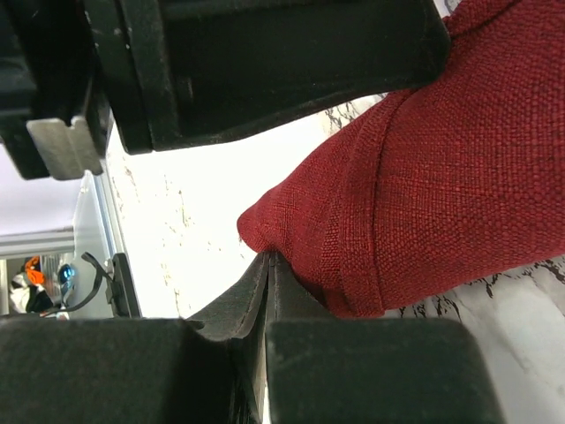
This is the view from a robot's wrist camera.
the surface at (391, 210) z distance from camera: 3.7 inches
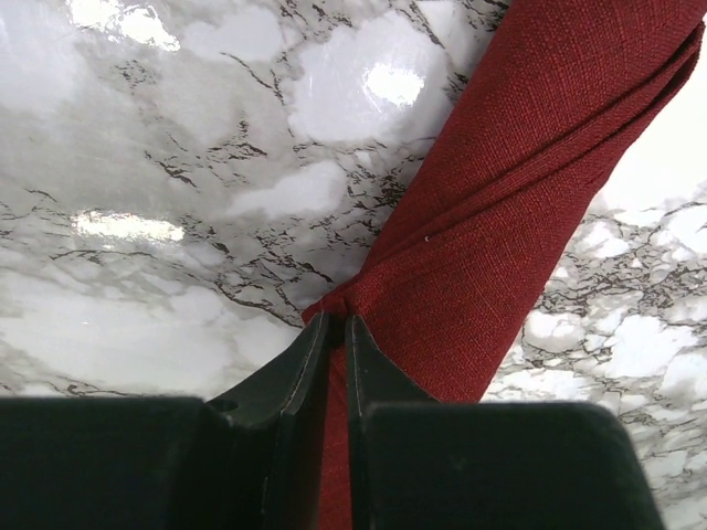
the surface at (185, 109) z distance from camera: 5.0 inches
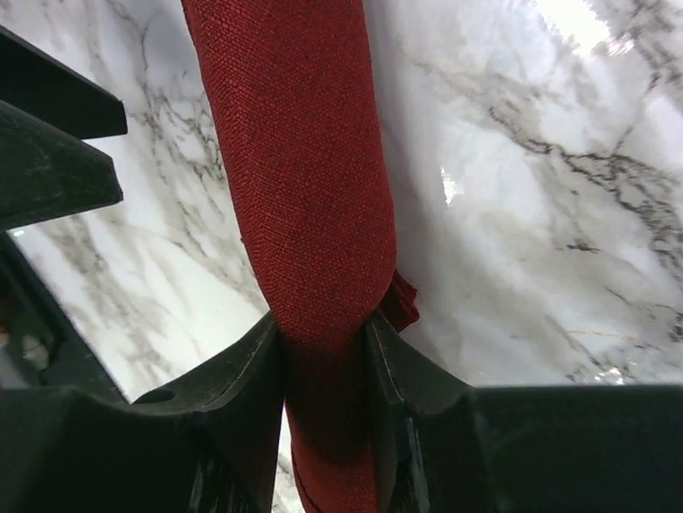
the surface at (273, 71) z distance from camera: 4.2 inches
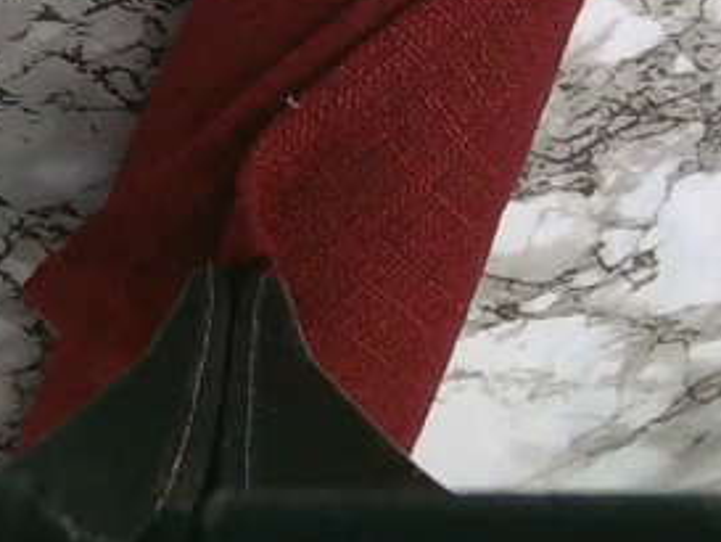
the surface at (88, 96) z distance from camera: 6.2 inches
